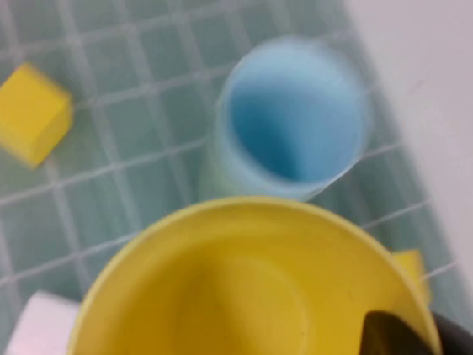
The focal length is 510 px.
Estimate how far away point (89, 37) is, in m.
0.38
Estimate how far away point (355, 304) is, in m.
0.13
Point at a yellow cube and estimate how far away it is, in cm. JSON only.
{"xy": [27, 117], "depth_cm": 31.2}
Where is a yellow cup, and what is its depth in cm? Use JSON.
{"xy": [238, 302], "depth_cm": 14.6}
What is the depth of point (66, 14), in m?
0.38
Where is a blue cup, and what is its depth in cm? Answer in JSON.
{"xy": [292, 124], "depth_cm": 29.9}
